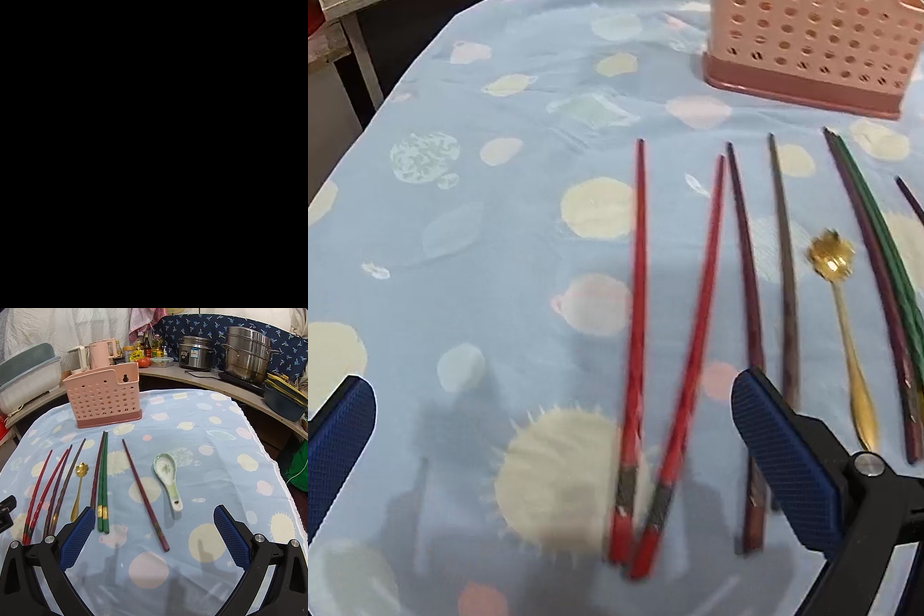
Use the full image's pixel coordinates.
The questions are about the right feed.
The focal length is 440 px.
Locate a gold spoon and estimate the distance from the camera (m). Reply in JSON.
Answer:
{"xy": [842, 326], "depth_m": 0.206}

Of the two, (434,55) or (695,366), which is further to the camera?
(434,55)

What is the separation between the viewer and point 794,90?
11.67 inches

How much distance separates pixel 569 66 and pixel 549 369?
258 mm

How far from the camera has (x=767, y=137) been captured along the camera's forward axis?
0.280 m

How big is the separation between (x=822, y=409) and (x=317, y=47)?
0.688 meters

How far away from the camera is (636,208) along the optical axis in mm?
241

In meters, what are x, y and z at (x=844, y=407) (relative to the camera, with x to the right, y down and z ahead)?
(0.108, 0.049, 0.183)

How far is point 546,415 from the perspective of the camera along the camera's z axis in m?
0.181

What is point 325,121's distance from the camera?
47.6 cm

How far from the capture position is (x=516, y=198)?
0.803ft

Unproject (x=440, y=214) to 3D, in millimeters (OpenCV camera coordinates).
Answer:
(-103, -53, 239)

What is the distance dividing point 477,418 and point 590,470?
0.053m

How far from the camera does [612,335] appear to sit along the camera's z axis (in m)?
0.202

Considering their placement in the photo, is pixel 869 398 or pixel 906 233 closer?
pixel 869 398

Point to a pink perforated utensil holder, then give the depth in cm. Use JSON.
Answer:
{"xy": [814, 12], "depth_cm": 23.6}

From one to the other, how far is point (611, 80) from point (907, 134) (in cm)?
25.4

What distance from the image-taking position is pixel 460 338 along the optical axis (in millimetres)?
198

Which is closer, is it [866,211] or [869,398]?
[869,398]
